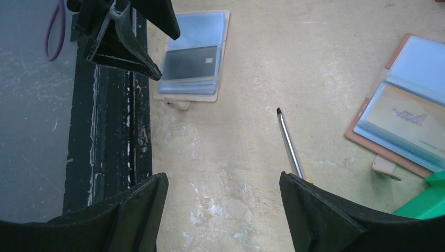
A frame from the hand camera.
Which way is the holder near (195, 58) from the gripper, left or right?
left
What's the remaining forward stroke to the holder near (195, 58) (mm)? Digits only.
233
